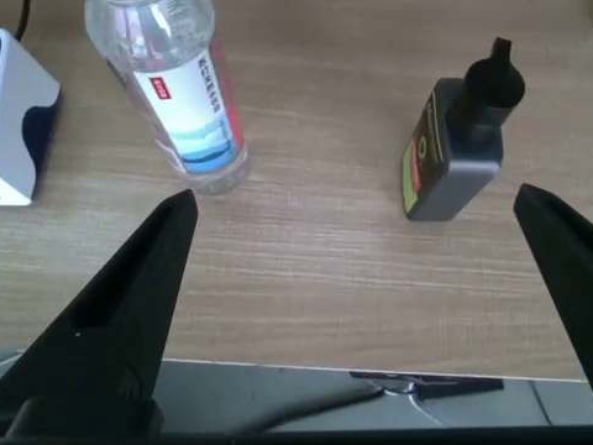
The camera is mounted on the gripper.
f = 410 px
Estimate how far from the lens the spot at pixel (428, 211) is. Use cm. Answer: Maybe 28.8 centimeters.
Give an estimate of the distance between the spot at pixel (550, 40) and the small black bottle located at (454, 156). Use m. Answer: About 0.272 meters, straight-line.
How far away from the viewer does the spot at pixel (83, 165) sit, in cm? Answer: Close to 32.9 centimeters.
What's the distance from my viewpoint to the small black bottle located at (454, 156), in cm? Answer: 22.0 centimeters, roughly.
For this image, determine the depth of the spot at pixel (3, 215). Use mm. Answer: Approximately 315 millimeters.
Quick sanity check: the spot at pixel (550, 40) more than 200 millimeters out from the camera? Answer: Yes.
